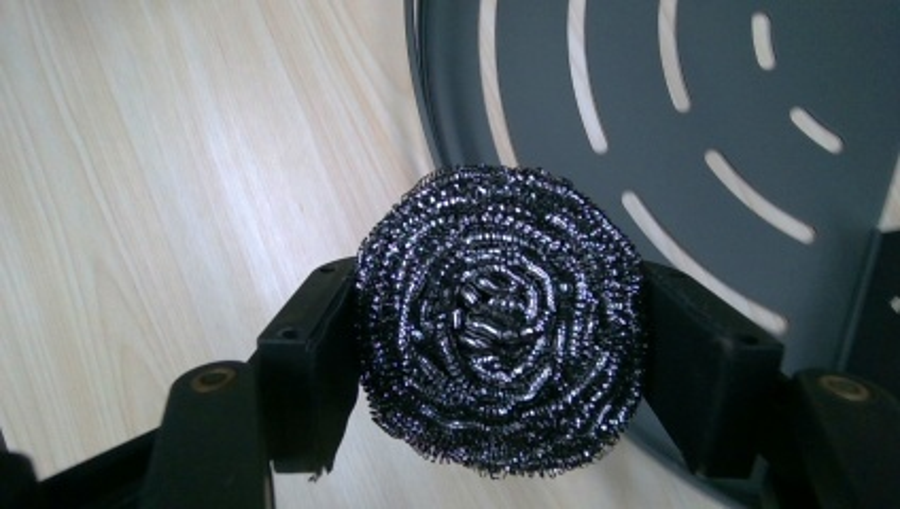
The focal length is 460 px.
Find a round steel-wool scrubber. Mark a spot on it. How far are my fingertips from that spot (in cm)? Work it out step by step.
Where the fingertips would meet: pixel (485, 281), depth: about 11.2 cm
Round steel-wool scrubber: pixel (497, 276), depth: about 8.1 cm
Forward = object depth - fingertip depth = 8.1 - 11.2 = -3.1 cm
Right of the fingertips: about 0.0 cm
Down from the fingertips: about -0.3 cm
Total distance = sqrt(forward^2 + right^2 + down^2) = sqrt((-3.1)^2 + 0.0^2 + (-0.3)^2) = 3.1 cm
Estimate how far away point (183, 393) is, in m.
0.063
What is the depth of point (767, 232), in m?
0.196
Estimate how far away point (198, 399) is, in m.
0.062
